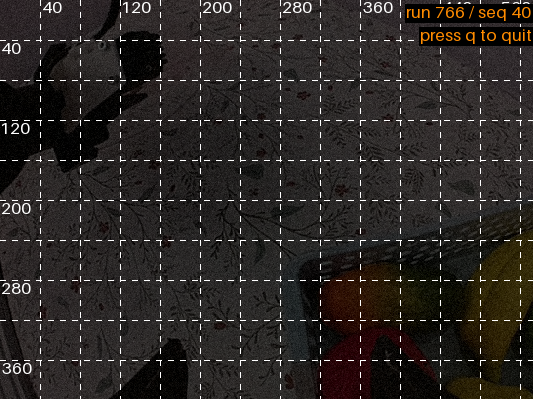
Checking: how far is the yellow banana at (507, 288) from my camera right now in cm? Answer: ~16.3 cm
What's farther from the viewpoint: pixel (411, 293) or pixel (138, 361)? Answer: pixel (138, 361)
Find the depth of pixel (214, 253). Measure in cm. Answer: ~28.6 cm
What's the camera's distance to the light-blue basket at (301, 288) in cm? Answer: ~18.3 cm
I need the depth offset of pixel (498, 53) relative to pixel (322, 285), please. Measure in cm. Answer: ~11.4 cm
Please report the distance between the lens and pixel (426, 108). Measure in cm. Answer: ~33.0 cm
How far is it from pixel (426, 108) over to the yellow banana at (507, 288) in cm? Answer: ~24.2 cm
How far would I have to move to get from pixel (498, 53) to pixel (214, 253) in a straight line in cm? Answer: ~45.8 cm
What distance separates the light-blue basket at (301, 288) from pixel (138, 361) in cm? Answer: ~18.0 cm
